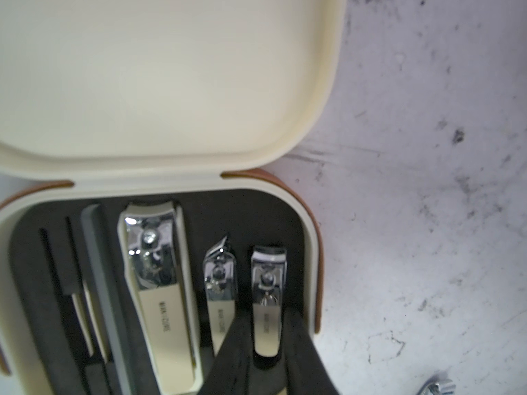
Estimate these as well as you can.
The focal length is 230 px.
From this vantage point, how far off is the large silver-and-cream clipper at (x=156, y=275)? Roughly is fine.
77 mm
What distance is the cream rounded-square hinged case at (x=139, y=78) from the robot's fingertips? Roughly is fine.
93 mm
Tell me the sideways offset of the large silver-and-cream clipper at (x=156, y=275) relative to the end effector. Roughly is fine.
Left: 36 mm
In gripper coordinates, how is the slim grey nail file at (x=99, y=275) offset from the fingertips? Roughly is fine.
Left: 55 mm, up: 30 mm, back: 6 mm
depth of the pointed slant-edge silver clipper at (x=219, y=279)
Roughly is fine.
83 mm
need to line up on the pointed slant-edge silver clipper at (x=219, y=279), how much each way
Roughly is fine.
Left: 17 mm, up: 24 mm
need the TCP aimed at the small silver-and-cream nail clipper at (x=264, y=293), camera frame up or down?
Up
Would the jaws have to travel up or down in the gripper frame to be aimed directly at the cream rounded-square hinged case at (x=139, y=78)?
Up
